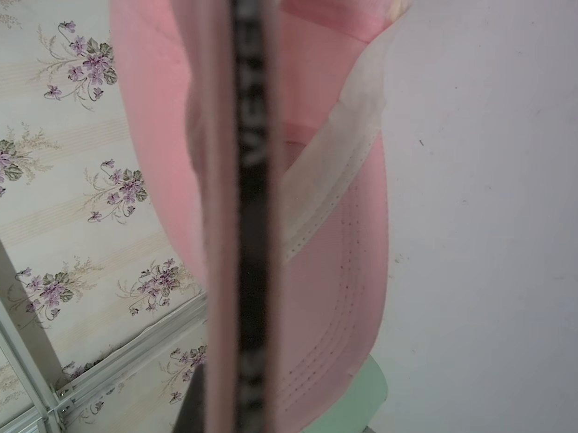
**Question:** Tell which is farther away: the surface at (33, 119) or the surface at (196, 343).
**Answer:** The surface at (196, 343)

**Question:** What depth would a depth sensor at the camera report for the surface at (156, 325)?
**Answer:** 0.684 m

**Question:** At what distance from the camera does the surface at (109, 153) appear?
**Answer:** 0.508 m

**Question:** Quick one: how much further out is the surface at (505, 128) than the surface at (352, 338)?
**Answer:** 0.094 m

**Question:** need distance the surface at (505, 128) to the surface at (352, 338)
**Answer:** 0.194 m

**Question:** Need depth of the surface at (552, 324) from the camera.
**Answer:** 0.296 m

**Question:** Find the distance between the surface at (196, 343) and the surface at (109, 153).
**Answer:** 0.431 m

